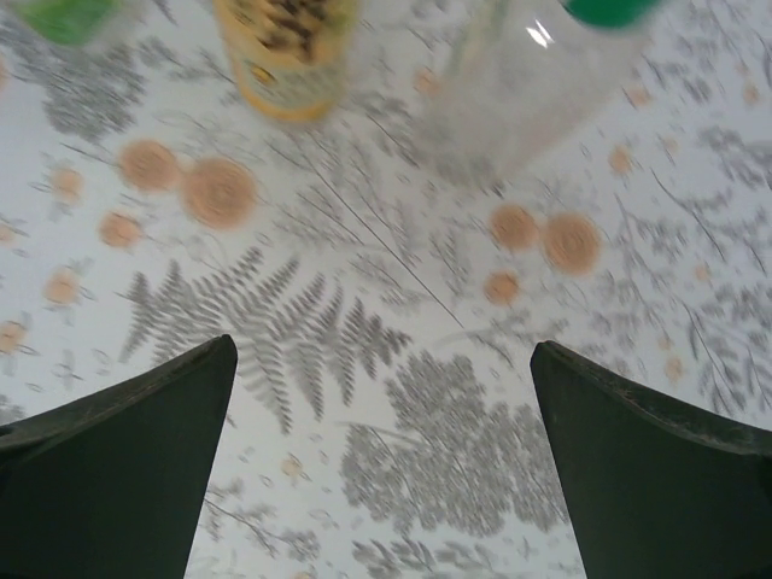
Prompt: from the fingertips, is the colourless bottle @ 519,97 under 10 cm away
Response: No

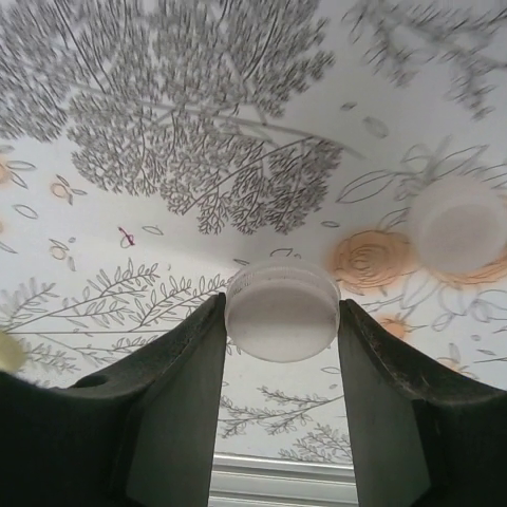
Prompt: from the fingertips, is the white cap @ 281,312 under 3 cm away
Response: Yes

